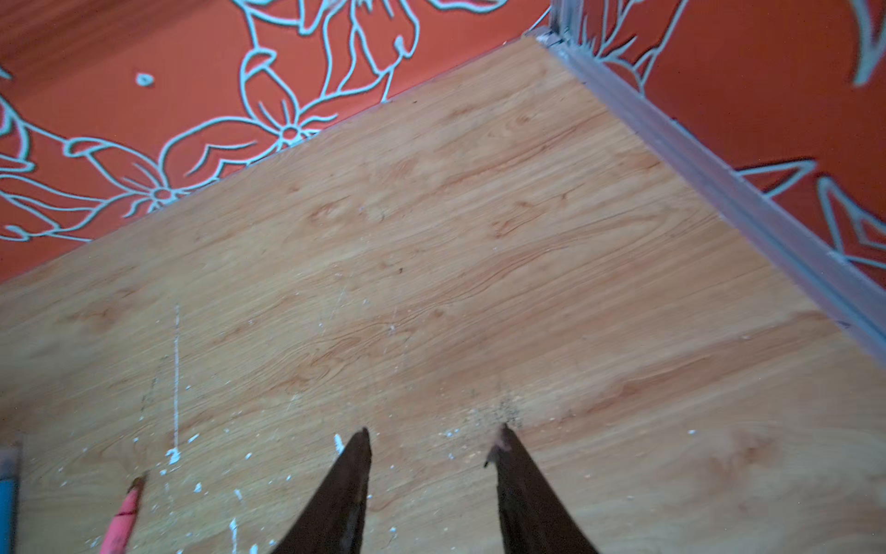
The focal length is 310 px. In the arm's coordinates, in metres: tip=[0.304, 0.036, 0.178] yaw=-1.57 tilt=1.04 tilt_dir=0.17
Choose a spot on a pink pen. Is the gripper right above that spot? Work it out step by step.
Pink pen: at (121, 533)
Going straight down, the gripper lands at: (490, 459)
Offset right in the image ≈ -0.314 m
Offset up in the image ≈ -0.050 m
Image right, in the arm's axes = (cos(yaw), sin(yaw)) = (cos(-1.57), sin(-1.57)) = (0.001, -1.000)
Image up, in the arm's axes = (-sin(yaw), cos(yaw)) = (1.000, 0.001)
Move = offset right × image right + offset up × image up = -0.314 × (0.001, -1.000) + (-0.050) × (1.000, 0.001) = (-0.050, 0.314) m
New position = tip + move = (0.304, 0.036) + (-0.050, 0.314) = (0.254, 0.350) m
Length of the move = √((-0.050)² + 0.314²) = 0.318 m
Lined up (within 0.02 m)? 0.318 ≥ 0.02, so no
